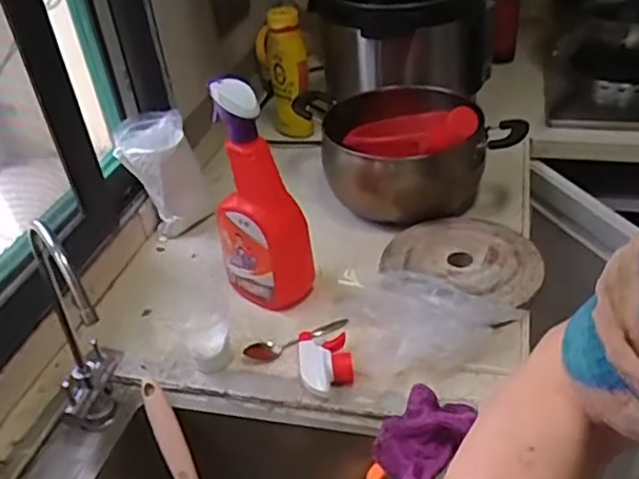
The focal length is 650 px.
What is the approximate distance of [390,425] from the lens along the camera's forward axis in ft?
2.131

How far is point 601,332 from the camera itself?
0.289 m

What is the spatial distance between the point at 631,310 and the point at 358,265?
0.644 metres

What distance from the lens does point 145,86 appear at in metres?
1.024

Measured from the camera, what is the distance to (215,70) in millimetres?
1259

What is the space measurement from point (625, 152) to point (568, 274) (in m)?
0.252

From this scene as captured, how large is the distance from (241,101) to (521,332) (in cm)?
41.2

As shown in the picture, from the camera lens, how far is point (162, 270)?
38.40 inches

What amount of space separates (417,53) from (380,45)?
0.077 metres

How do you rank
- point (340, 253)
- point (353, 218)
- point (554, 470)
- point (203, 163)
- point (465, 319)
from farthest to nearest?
1. point (203, 163)
2. point (353, 218)
3. point (340, 253)
4. point (465, 319)
5. point (554, 470)

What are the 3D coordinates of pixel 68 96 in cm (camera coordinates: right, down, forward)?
(-30.4, -17.4, 79.8)

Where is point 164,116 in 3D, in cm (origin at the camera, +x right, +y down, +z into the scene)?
(-23.5, -18.7, 99.5)

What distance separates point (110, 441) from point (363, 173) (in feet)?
1.594

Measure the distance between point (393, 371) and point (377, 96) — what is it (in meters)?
0.559

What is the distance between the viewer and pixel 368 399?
71.0cm

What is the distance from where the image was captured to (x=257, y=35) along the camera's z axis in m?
1.395

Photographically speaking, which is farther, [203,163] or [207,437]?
[203,163]

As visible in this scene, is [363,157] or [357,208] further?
[357,208]

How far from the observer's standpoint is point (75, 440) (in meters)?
0.705

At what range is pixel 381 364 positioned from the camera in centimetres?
72.9

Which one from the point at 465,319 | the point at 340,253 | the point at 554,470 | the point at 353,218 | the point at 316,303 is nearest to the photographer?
the point at 554,470

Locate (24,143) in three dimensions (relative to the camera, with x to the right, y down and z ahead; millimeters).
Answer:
(-549, -179, 1230)

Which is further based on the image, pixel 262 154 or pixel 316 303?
pixel 316 303
